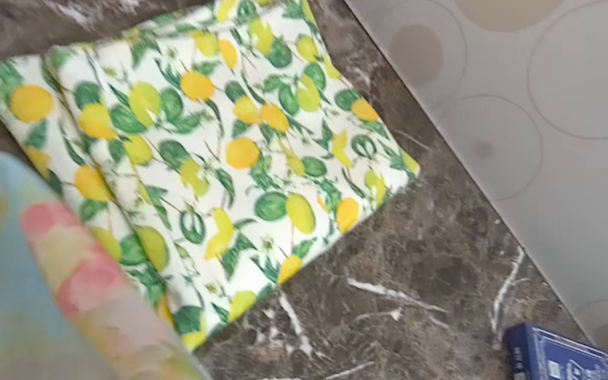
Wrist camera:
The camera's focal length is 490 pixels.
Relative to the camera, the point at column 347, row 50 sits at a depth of 17.5 in.
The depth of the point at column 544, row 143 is 19.3 in.
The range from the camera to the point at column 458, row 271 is 15.7 in.
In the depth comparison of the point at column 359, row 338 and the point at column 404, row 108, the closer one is the point at column 359, row 338.
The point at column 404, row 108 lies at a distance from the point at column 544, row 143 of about 5.5 in.
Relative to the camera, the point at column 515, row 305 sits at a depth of 16.4 in.
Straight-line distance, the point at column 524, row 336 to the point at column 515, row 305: 1.5 in.
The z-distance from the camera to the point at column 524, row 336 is 15.0 in.
